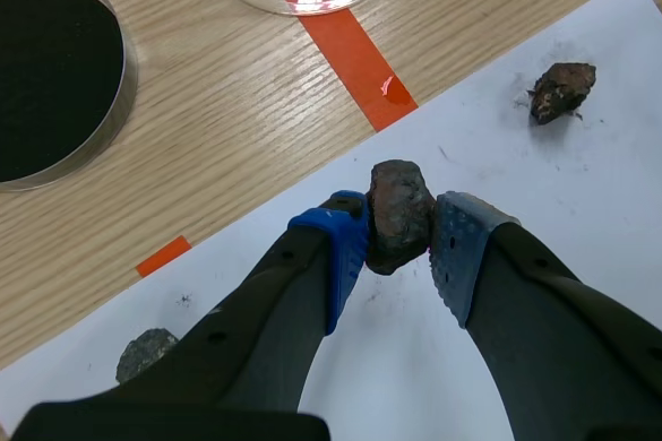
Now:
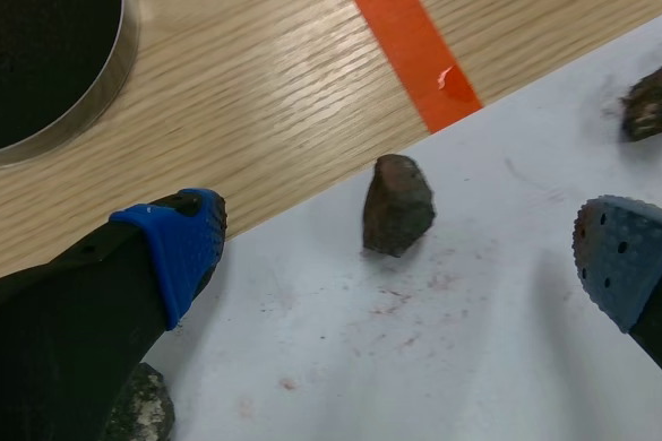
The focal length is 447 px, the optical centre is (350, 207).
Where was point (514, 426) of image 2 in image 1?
[460, 357]
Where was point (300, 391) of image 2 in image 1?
hidden
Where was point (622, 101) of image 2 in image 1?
[530, 93]
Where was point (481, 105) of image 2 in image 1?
[417, 106]
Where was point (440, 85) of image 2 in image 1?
[384, 92]
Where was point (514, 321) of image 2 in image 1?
hidden
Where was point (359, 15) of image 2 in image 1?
[312, 42]
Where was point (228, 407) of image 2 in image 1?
hidden
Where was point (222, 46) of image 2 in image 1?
[205, 77]
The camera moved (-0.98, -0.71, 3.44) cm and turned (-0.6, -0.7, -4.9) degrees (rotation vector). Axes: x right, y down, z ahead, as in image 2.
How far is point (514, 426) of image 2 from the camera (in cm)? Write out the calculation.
In image 1: (460, 357)
Lens distortion: small
Without the rotation = (460, 357) rotated by (0.6, 0.7, 4.9) degrees = (452, 361)
Disparity in y = 361 - 426 = -65 px
Pixels from centre = 361 - 207 = 154 px
Depth = (focal length · move down - pixels from centre · move ahead) / disparity = (447 · (-0.71) - 154 · 3.44) / (-65) = (-317.37 - 529.76) / (-65) = -847.13 / (-65) = 13.0 cm
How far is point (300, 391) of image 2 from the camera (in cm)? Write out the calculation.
In image 1: hidden, so can't triangulate
Depth ≈ 12.4 cm
